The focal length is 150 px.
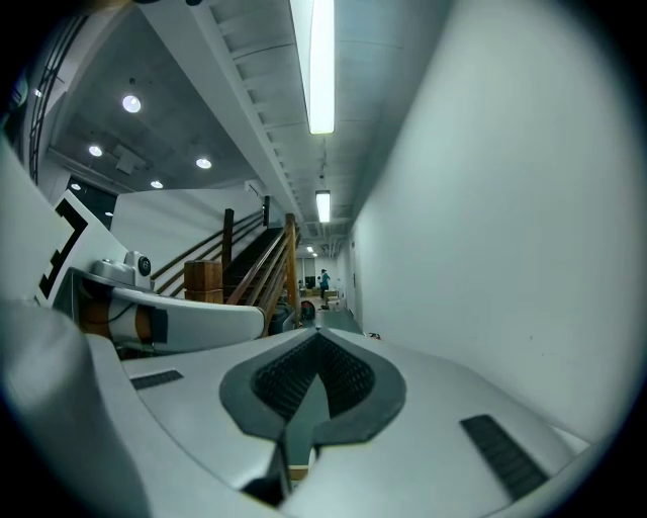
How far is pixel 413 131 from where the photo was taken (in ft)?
2.303

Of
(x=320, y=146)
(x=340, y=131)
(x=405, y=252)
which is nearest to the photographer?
(x=405, y=252)

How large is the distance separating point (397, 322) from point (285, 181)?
2.181m

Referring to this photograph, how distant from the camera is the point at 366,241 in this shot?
222.9 centimetres

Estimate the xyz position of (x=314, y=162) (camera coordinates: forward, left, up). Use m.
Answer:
(1.765, 0.090, 1.216)

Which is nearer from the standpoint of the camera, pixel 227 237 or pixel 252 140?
pixel 252 140

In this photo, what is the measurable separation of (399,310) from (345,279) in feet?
10.699

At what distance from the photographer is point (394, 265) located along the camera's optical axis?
128.7 cm

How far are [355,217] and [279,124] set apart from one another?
213.9 centimetres

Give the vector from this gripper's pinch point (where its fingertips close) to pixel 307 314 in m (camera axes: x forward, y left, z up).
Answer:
(3.715, 0.361, -1.414)

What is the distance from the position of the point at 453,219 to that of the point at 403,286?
27.31 inches

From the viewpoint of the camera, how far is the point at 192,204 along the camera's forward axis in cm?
199.2

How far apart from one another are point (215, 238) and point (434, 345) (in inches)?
134.92

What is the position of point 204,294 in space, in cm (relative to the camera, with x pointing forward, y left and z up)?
(65.4, 59.5, -18.9)

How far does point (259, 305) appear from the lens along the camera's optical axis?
150.6cm

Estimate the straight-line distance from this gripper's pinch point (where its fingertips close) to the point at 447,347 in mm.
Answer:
885

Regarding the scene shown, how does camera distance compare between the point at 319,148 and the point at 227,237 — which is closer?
the point at 319,148

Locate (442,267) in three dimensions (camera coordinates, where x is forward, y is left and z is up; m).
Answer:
(0.664, -0.615, -0.051)

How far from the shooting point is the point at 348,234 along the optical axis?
12.756 feet

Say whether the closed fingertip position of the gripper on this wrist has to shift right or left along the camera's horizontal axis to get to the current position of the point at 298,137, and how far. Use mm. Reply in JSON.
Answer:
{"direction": "left", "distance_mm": 234}

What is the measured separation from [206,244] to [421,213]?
10.102 ft

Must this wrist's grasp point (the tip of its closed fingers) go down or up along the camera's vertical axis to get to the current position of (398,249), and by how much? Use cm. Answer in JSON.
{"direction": "up", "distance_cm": 12.2}

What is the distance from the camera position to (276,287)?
2.203 metres

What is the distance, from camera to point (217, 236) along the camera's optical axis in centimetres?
265.2

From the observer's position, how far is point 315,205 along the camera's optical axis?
10.012 feet

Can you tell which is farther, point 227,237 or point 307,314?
point 307,314

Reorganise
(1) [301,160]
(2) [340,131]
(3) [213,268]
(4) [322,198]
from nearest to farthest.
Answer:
(3) [213,268]
(2) [340,131]
(1) [301,160]
(4) [322,198]
